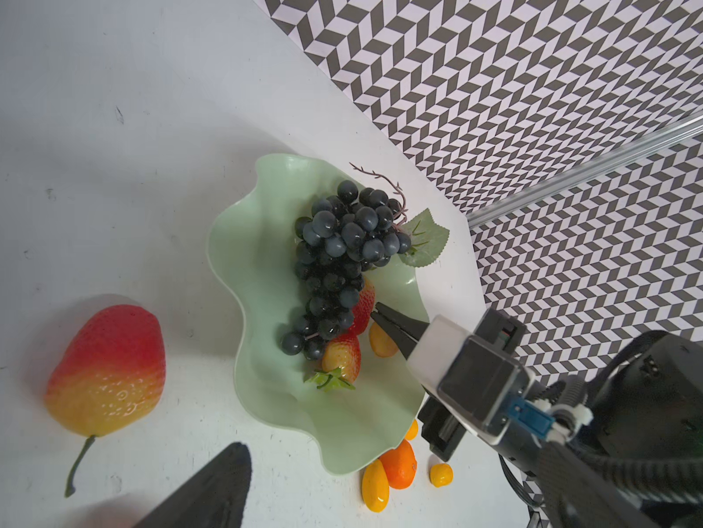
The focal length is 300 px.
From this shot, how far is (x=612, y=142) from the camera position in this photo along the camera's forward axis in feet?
2.050

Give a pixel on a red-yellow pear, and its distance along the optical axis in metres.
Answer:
[106, 370], 0.140 metres

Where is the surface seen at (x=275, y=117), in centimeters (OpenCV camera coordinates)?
(-7.5, -13.9, 31.6)

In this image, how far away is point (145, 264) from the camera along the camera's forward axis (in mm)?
184

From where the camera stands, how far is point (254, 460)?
0.200 metres

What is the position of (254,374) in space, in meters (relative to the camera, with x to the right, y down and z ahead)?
(-0.065, 0.071, 0.205)

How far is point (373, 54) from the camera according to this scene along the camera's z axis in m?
0.423

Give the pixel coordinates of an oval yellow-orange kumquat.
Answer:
(381, 340)

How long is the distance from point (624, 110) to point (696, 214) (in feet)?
0.820

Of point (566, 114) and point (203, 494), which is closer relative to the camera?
point (203, 494)

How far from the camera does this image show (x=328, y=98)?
419mm

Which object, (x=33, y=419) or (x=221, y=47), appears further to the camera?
(x=221, y=47)

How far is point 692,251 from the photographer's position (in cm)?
54.0

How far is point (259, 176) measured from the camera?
20.2 cm

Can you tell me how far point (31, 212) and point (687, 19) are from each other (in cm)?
75.4

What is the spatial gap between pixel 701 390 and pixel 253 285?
25.9 cm

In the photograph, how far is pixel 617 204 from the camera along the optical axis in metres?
0.639

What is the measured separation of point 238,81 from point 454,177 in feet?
1.732

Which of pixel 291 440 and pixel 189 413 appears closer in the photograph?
pixel 189 413
